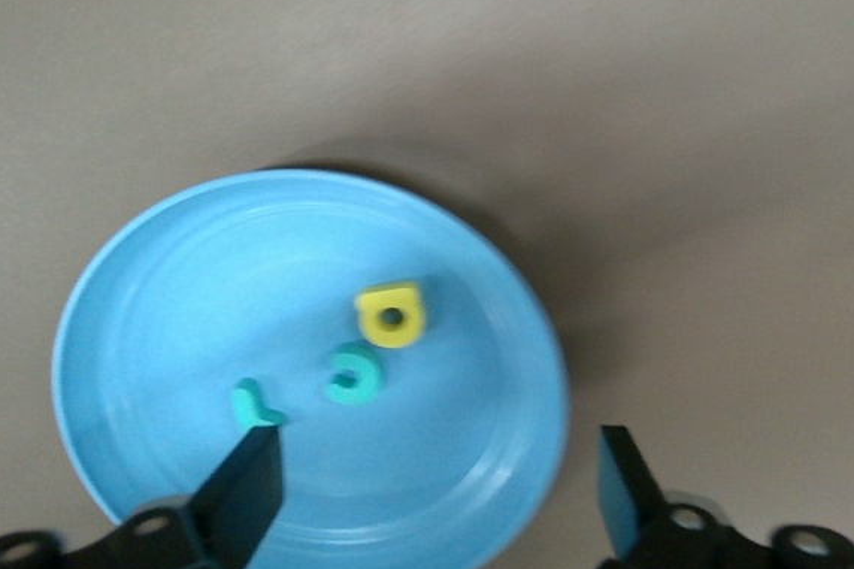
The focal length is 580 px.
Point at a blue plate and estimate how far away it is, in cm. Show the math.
Position in the image: (175, 290)
Endpoints: (51, 372), (565, 372)
Size in the image = 565 - 51 = 514 px
True size: about 19.6 cm
Depth = focal length * true size / size in the image = 580 * 19.6 / 514 = 22.1 cm
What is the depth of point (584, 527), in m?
0.275
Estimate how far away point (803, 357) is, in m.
0.252
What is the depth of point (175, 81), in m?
0.214
